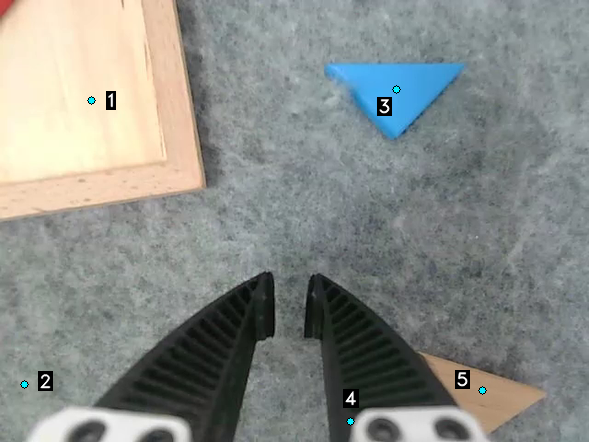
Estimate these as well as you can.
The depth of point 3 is 14.4 centimetres.
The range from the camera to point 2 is 13.5 centimetres.
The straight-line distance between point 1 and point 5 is 16.7 centimetres.
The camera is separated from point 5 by 14.9 centimetres.
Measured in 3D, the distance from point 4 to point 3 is 10.8 centimetres.
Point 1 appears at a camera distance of 13.6 centimetres.
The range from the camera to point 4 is 8.0 centimetres.
